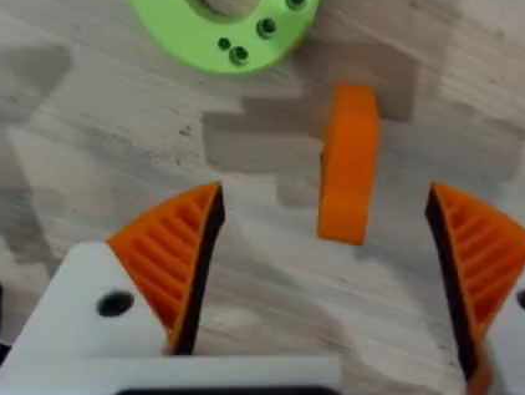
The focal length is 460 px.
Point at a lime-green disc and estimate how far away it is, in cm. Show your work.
Pixel: (229, 45)
Opposite edges: (141, 19), (312, 19)
Span in pixels = 312 − 141 = 171 px
True span ≈ 8.2 cm
Distance from the camera = focal length × true span ÷ span in pixels = 460 × 8.2 ÷ 171 = 22.1 cm
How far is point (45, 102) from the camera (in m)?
0.262
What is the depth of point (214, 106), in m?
0.258
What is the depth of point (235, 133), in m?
0.266
